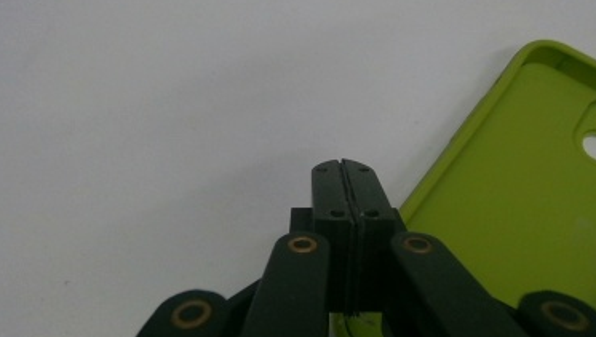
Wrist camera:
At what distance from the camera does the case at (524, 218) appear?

about 0.125 m

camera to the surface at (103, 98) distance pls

about 0.154 m

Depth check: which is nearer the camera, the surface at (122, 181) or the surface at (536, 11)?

the surface at (122, 181)

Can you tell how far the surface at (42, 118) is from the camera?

about 0.150 m

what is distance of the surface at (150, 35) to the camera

about 0.168 m

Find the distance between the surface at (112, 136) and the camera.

about 0.146 m

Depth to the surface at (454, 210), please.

about 0.128 m

